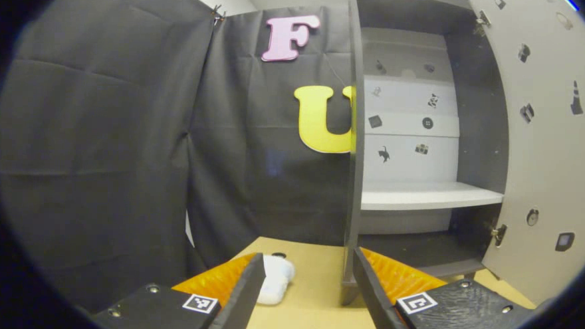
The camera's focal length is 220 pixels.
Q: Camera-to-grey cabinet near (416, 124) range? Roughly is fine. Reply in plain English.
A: About 60 cm from the camera.
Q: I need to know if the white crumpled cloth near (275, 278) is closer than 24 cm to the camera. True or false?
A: False
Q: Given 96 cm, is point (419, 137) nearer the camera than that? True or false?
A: True
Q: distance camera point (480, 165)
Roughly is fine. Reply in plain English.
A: I'd say 44 cm.
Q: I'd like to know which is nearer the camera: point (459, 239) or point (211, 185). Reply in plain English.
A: Point (459, 239) sits closer.
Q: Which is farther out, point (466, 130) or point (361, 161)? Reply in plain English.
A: Point (466, 130), I'd say.
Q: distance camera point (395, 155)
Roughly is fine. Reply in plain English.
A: Looks like 62 cm.
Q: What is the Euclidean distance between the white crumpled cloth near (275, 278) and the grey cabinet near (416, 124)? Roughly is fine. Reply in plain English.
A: Approximately 67 cm.
